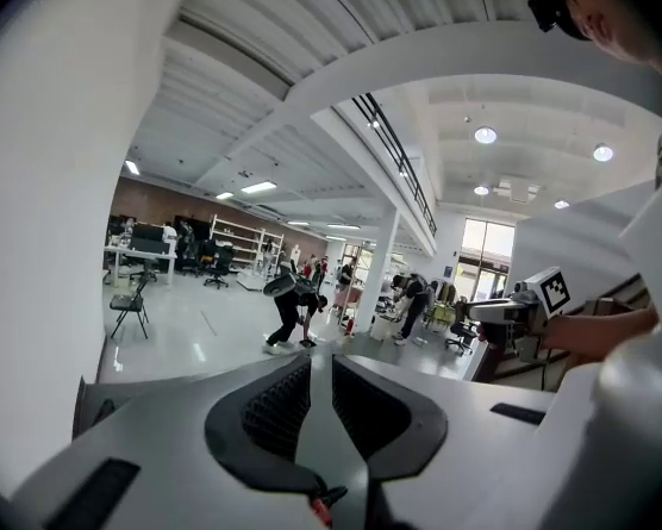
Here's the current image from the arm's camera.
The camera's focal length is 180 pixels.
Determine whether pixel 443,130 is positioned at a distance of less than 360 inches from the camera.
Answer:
yes
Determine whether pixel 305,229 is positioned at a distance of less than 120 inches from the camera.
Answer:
no
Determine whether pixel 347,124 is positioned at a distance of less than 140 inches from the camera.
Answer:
yes
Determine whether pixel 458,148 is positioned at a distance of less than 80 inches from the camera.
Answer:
no
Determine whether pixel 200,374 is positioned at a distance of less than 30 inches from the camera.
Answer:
no
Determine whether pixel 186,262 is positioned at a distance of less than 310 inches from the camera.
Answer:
yes
